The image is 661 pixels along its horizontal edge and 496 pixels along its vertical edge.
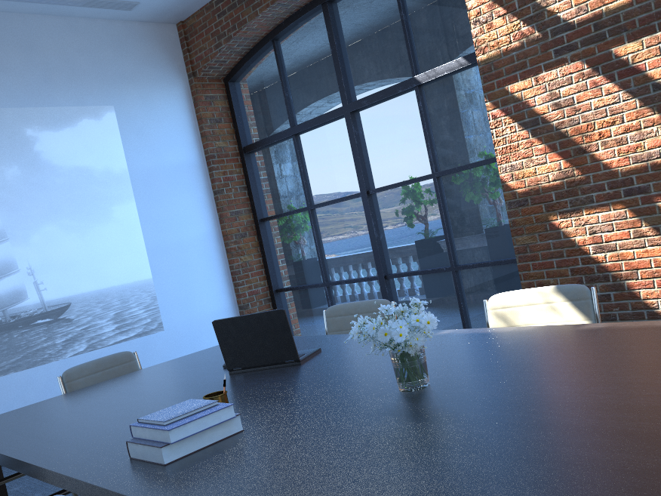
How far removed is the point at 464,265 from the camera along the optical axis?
226 inches

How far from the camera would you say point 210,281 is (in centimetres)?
741

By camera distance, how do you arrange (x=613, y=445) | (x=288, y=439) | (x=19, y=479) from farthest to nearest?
(x=19, y=479) > (x=288, y=439) > (x=613, y=445)

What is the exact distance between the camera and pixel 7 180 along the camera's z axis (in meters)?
6.16

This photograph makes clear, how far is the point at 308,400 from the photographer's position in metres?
2.40

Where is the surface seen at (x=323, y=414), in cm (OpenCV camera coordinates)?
(-2, 54, 216)

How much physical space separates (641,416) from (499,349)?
1008 mm

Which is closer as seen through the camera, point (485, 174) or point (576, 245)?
point (576, 245)

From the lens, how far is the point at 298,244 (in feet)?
24.3

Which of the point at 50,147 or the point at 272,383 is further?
the point at 50,147

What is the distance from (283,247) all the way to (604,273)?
4.00 metres

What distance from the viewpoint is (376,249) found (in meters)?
6.45

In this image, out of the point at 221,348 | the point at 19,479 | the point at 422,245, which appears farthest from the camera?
the point at 422,245

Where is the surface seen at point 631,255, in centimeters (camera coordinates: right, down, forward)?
(193, 5, 423)

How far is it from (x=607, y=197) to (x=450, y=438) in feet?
10.2

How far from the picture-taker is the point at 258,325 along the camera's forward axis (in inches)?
123

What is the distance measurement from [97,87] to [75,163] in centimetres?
84

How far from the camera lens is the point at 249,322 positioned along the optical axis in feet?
10.3

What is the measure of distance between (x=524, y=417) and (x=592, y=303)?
1469mm

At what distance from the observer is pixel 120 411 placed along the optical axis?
293 centimetres

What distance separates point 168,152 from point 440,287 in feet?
10.8

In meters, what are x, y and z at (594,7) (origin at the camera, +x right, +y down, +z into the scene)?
(1.64, -1.50, 4.15)
